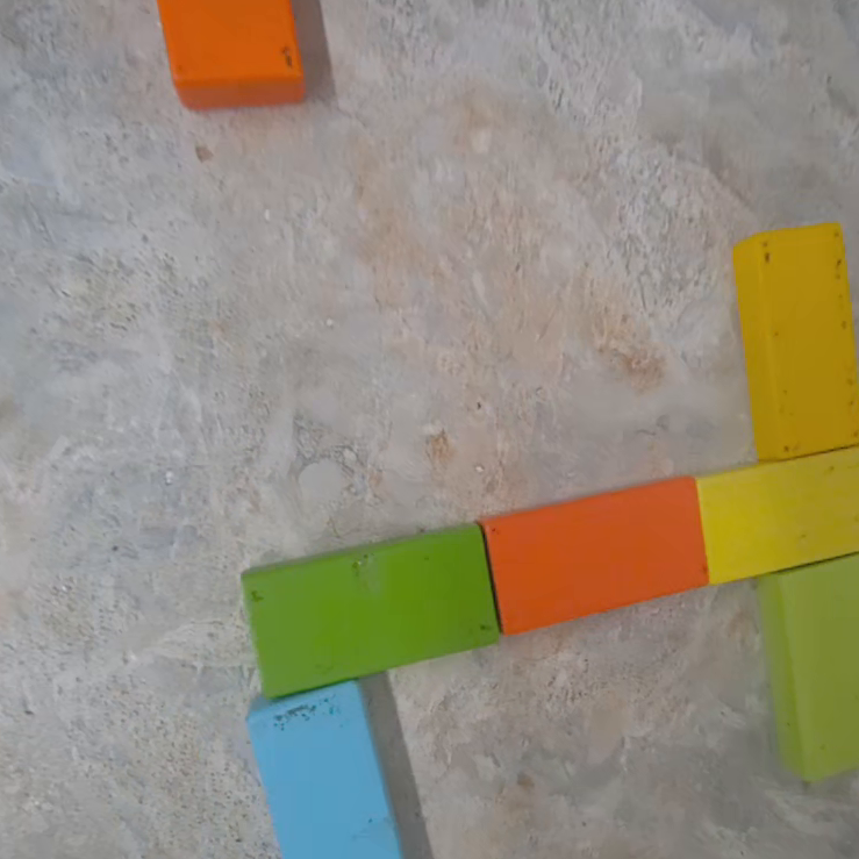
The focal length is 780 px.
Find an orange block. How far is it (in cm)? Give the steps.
Pixel: (600, 553)
Edge pixels: (493, 577), (701, 532)
Apparent span = √((701 − 493)² + (577 − 532)²) = 213 px
Real span ≈ 6.0 cm
Depth = focal length × real span ÷ apparent span = 780 × 6.0 ÷ 213 = 22.0 cm
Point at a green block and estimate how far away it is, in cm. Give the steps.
Pixel: (359, 611)
Edge pixels: (252, 635), (491, 586)
Apparent span = √((491 − 252)² + (635 − 586)²) = 244 px
Real span ≈ 6.1 cm
Depth = focal length × real span ÷ apparent span = 780 × 6.1 ÷ 244 = 19.5 cm
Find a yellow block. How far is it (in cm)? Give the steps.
Pixel: (786, 515)
Edge pixels: (823, 454), (844, 554)
Apparent span = √((844 − 823)² + (554 − 454)²) = 102 px
Real span ≈ 2.9 cm
Depth = focal length × real span ÷ apparent span = 780 × 2.9 ÷ 102 = 22.2 cm
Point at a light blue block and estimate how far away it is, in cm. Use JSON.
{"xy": [336, 839], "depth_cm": 20.4}
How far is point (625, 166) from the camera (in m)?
0.227
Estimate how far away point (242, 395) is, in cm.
20.4
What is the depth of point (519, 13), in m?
0.216
